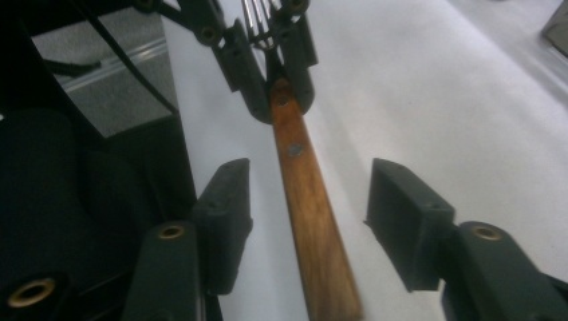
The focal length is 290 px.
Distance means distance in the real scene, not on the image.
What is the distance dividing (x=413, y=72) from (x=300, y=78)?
10.3 cm

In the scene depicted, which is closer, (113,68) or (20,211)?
(20,211)

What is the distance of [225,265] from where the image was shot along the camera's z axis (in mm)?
75

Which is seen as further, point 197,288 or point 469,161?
point 469,161

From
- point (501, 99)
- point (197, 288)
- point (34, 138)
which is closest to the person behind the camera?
point (197, 288)

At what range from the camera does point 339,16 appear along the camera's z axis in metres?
0.222

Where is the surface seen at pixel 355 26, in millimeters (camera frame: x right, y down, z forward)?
(53, -100, 215)

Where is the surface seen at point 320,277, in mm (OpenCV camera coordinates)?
(11, 35, 86)

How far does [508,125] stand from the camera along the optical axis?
16.5 cm

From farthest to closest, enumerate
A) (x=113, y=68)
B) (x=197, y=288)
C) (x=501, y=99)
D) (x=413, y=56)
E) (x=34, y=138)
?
1. (x=113, y=68)
2. (x=34, y=138)
3. (x=413, y=56)
4. (x=501, y=99)
5. (x=197, y=288)

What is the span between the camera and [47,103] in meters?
0.315

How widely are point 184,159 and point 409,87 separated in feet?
0.649

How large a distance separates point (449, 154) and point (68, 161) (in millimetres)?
262

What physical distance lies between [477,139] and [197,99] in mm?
180

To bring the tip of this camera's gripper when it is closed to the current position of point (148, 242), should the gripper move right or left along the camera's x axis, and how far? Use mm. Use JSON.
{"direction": "left", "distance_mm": 40}

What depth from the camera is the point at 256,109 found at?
13.1 centimetres

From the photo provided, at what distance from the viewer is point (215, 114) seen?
0.201m

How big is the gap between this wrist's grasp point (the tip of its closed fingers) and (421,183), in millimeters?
44

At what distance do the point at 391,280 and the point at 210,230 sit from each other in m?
0.106

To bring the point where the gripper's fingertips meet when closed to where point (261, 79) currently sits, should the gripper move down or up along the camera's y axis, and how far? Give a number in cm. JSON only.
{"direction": "up", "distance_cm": 4.2}

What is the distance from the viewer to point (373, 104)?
184mm

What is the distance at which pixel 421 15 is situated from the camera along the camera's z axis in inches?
8.26

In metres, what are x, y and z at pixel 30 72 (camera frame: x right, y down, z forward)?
(-0.256, -0.089, 0.292)

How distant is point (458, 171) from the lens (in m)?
0.158

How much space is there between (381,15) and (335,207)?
0.499 feet

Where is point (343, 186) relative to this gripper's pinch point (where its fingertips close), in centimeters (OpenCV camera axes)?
(2.5, 0.8, 5.2)

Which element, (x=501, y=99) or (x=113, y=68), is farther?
(x=113, y=68)
